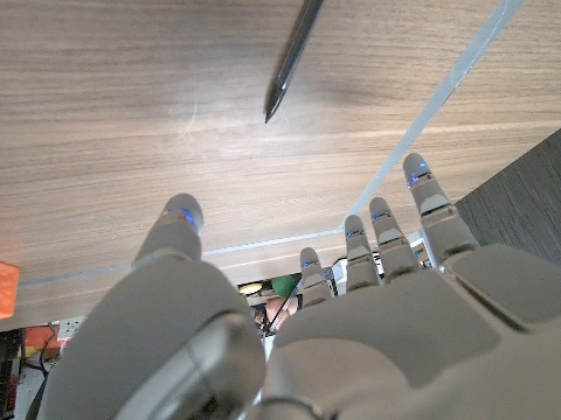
What is the distance between the pen seen at [292, 58] and the surface at [548, 104], measured point to point in centimeters? Tell me briefly.

Somewhere around 28.1 centimeters.

Looking at this photo, what's the depth of the surface at [202, 133] in centimeters? Tell me briefly.

Looks like 20.5 centimeters.

is the surface at [76, 162] closer than 9 centimeters to the camera

No

Which sits further from the lens, the surface at [445, 47] or the surface at [236, 149]? Tell me briefly.

Looks like the surface at [236, 149].

The pen seen at [292, 58] and the surface at [548, 104]: which one is nearer to the camera? Tell me briefly.

The closer one is the pen seen at [292, 58].

What's the z-distance of the surface at [353, 111] from the camera in centimeters? Tell me briefly.

Close to 21.0 centimeters.

How far is the surface at [53, 118] from me, looking through this camera in centimeters? Tell me briefly.

The surface at [53, 118] sits about 17.4 centimeters away.

